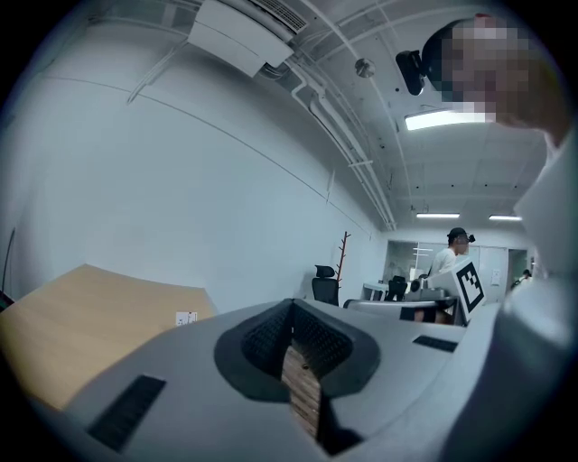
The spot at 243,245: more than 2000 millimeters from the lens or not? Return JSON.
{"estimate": false}

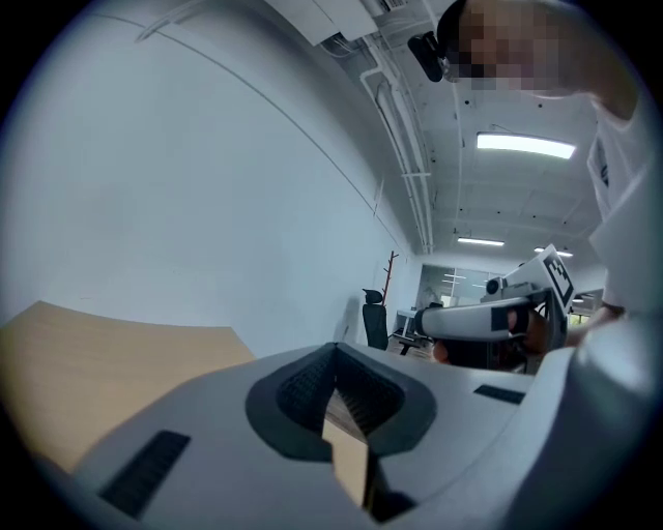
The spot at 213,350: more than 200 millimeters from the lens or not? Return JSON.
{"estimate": true}

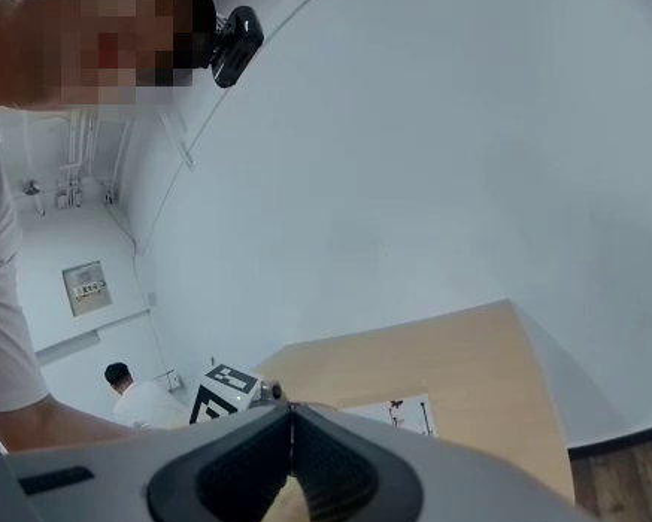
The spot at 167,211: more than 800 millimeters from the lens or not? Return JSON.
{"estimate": true}

